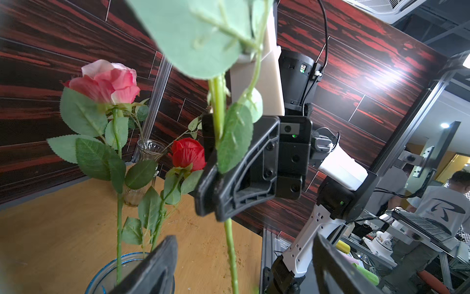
The fingertips would draw even with the stem at pixel x=119, y=195 after a forward move of 111 millimeters.
In the pointing direction, the distance still to close between the jaws and the red rose at pixel x=186, y=148 is 199 millimeters.
The left/right gap between the gripper fingers and the red rose at pixel x=186, y=148 measures 96 millimeters to the left.
